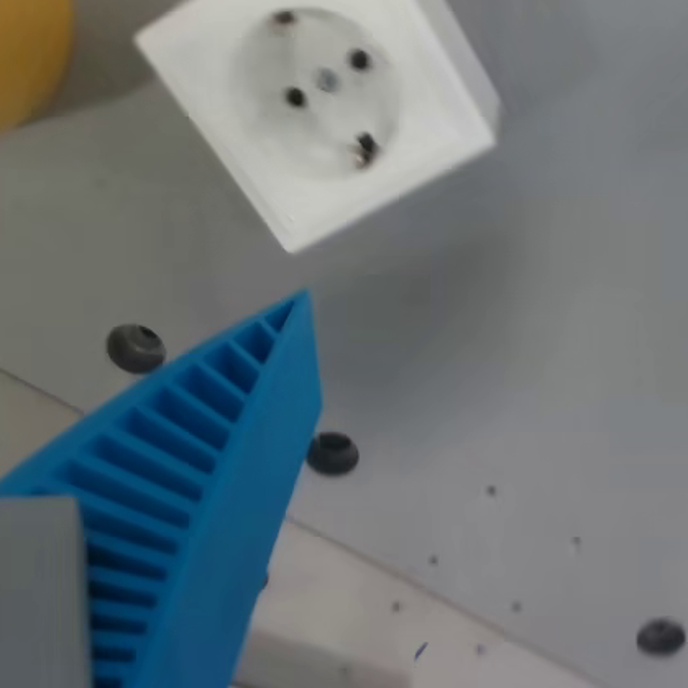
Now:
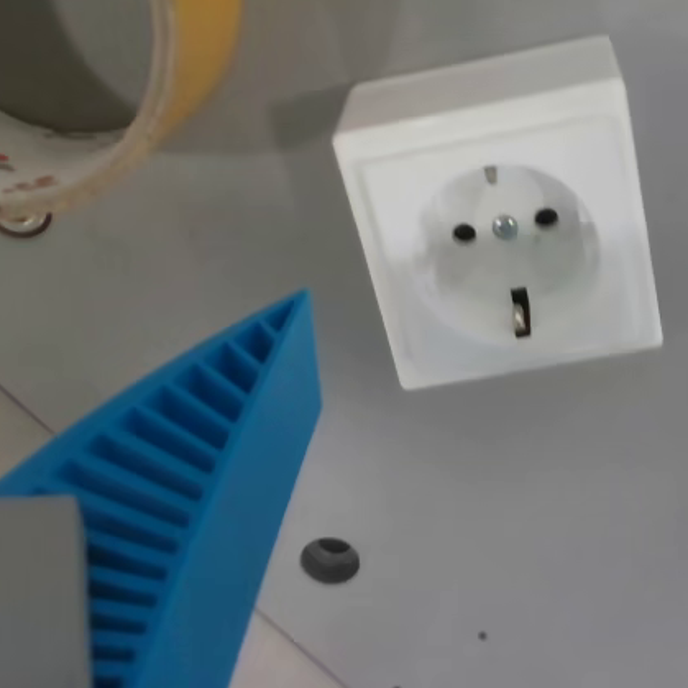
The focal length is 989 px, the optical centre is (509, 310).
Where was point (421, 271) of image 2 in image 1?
[256, 138]
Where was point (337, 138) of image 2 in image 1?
[138, 36]
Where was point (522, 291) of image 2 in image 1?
[366, 135]
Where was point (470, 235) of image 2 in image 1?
[301, 98]
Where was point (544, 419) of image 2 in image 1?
[466, 267]
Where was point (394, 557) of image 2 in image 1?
[384, 435]
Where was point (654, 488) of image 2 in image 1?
[591, 304]
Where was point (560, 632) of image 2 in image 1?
[558, 467]
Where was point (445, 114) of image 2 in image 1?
out of view
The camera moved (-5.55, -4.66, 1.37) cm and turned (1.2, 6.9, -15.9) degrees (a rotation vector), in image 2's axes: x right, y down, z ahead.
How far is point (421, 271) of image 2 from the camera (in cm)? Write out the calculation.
Match in image 1: (256, 138)
Lens distortion: small
Without the rotation = (256, 138) rotated by (-1.2, -6.9, 15.9) degrees = (184, 72)
Disparity in x = 184 - 421 = -237 px
Pixels from centre = 184 - 509 = -325 px
Depth = (focal length * move right - pixels from centre * move ahead) / disparity = (989 * (-5.55) - (-325) * 1.37) / (-237) = (-5488.95 - (-445.25)) / (-237) = -5043.7 / (-237) = 21.3 cm
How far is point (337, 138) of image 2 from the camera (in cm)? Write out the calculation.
Match in image 1: (138, 36)
Lens distortion: small
Without the rotation = (138, 36) rotated by (-1.2, -6.9, 15.9) degrees = (92, -67)
Disparity in x = 92 - 337 = -245 px
Pixels from centre = 92 - 509 = -417 px
Depth = (focal length * move right - pixels from centre * move ahead) / disparity = (989 * (-5.55) - (-417) * 1.37) / (-245) = (-5488.95 - (-571.29)) / (-245) = -4917.66 / (-245) = 20.1 cm
